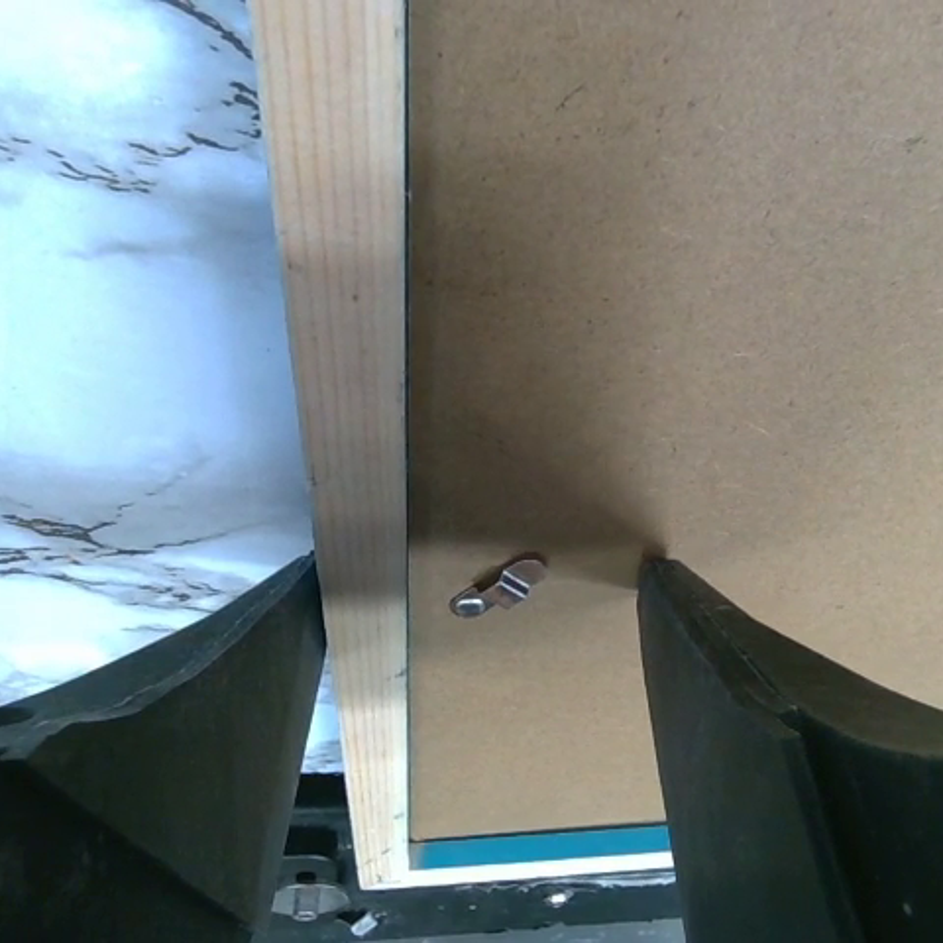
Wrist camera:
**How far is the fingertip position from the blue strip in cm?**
12.1 cm.

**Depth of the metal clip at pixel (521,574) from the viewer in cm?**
14.9 cm.

